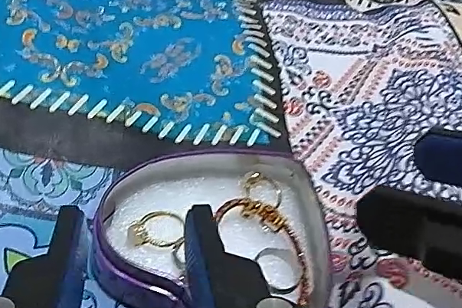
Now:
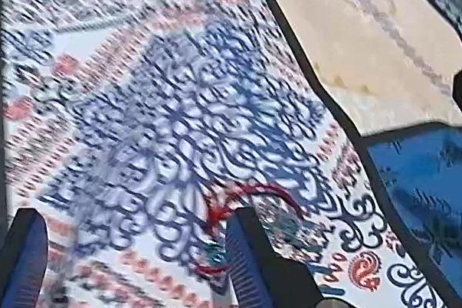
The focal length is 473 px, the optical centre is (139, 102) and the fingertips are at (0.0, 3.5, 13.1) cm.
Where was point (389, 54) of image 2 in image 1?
out of view
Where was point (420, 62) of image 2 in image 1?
out of view
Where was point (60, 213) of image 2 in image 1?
[341, 191]
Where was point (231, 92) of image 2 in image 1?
out of view
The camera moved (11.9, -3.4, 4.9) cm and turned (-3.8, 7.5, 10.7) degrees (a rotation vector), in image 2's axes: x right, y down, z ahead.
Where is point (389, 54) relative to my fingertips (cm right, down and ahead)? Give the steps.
Match in image 1: out of view, so can't triangulate
Estimated depth ≈ 26.6 cm
Right of the camera ≈ 15.7 cm
Down from the camera ≈ -3.0 cm
From the fingertips = (right, down, depth) - fingertips = (15.7, -3.0, 26.6) - (0.0, 3.5, 13.1) = (15.7, -6.5, 13.5) cm
Between the fingers? no
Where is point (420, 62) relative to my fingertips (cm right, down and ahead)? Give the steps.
Match in image 1: out of view, so can't triangulate
Estimated depth ≈ 26.9 cm
Right of the camera ≈ 18.4 cm
Down from the camera ≈ -2.6 cm
From the fingertips = (right, down, depth) - fingertips = (18.4, -2.6, 26.9) - (0.0, 3.5, 13.1) = (18.4, -6.1, 13.8) cm
Between the fingers? no
